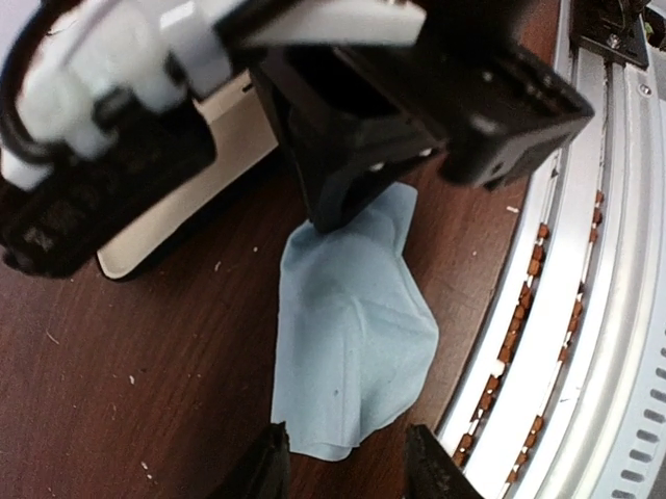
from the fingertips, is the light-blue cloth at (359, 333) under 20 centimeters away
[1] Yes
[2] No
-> [1]
